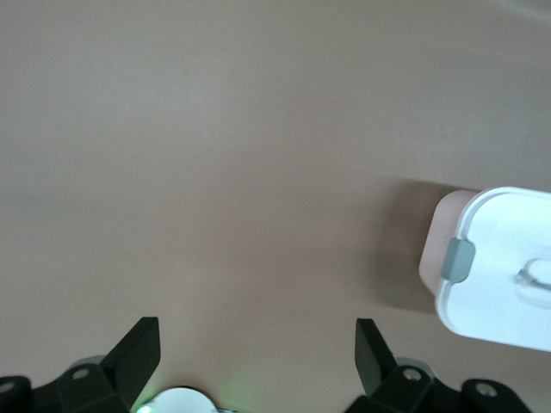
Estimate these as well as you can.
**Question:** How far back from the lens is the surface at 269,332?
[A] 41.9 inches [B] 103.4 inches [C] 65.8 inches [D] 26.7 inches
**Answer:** D

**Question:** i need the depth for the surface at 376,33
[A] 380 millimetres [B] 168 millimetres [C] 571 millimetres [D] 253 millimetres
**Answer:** C

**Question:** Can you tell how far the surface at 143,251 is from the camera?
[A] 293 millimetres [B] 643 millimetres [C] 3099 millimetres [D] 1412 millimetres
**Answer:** B

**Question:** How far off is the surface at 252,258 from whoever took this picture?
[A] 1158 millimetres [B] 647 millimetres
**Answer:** B

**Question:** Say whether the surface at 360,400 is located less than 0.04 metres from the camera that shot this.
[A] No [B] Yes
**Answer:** A

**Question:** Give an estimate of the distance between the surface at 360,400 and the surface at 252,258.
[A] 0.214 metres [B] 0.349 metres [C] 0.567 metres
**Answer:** C

